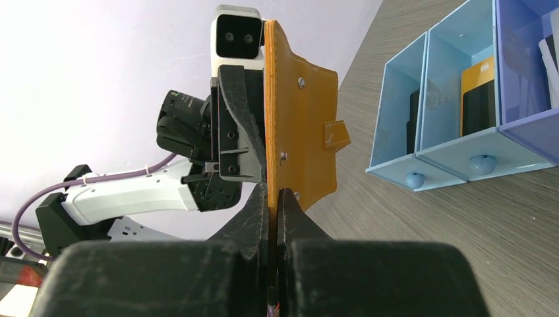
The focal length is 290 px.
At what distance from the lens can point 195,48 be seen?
0.682 metres

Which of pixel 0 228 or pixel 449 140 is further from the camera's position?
pixel 0 228

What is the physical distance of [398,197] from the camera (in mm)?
382

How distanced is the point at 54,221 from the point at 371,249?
47.7cm

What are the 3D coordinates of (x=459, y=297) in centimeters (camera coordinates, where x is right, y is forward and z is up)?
(1.9, 3.0, -1.5)

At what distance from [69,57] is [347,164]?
661 millimetres

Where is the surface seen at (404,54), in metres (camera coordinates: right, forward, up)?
(0.161, 0.369, 0.137)

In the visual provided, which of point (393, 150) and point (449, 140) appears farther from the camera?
point (393, 150)

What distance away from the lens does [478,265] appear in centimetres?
25.8

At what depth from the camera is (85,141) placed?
0.705 meters

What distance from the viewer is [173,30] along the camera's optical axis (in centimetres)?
66.1

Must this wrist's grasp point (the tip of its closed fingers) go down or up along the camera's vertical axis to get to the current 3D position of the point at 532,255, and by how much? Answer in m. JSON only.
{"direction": "down", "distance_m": 0.060}

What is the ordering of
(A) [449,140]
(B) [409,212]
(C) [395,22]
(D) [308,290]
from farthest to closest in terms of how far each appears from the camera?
(C) [395,22] > (B) [409,212] > (A) [449,140] > (D) [308,290]

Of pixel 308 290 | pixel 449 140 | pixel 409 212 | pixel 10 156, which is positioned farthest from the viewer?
pixel 10 156

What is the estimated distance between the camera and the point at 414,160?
0.281 m

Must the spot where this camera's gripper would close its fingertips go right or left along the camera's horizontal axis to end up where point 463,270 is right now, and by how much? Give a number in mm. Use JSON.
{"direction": "right", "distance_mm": 24}

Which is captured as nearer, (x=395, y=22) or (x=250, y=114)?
(x=250, y=114)

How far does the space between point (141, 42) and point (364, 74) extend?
0.512 m

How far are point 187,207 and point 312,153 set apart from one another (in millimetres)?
273

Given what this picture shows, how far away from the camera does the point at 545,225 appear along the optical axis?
0.225 metres

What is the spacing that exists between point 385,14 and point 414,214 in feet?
1.553

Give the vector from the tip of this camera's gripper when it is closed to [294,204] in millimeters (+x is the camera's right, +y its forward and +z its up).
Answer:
(8, -36, -1)

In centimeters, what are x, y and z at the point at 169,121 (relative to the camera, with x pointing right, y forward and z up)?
(-12.6, 32.0, 4.2)

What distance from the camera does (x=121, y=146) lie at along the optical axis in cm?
72.4

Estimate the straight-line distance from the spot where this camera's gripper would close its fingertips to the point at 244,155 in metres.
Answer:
0.095

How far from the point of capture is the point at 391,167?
0.309 meters

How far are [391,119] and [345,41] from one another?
44.5 centimetres
